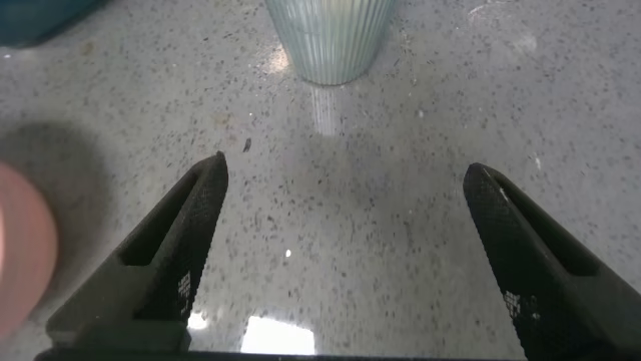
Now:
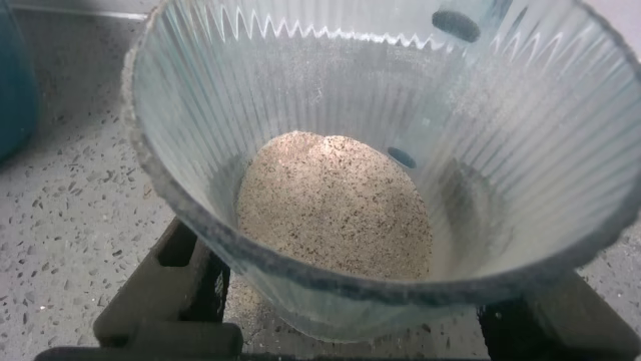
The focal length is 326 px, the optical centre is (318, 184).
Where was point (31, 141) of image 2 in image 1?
out of view
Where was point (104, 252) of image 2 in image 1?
[198, 38]
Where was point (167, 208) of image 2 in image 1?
[230, 13]
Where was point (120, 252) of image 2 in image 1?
[207, 38]
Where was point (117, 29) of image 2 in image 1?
out of view
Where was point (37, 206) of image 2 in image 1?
[154, 10]
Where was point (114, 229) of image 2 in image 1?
[201, 25]
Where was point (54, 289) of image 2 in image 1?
[177, 56]
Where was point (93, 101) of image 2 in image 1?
out of view
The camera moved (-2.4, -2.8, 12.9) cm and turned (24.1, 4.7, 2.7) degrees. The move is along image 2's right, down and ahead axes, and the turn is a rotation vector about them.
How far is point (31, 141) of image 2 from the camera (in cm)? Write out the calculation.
In image 1: out of view, so can't triangulate
Depth by eye ~ 17.7 cm
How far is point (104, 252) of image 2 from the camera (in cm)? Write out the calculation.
In image 1: (198, 38)
Lens distortion: small
With the camera's turn undone = (198, 38) rotated by (-24.1, -4.7, -2.7) degrees = (175, 188)
Disparity in x = 175 - 104 = 71 px
Pixels from centre = 175 - 318 = -143 px
Depth = (focal length * move right - pixels from centre * move ahead) / disparity = (326 * (-2.4) - (-143) * 12.9) / 71 = (-782.4 - (-1844.7)) / 71 = 1062.3 / 71 = 15.0 cm
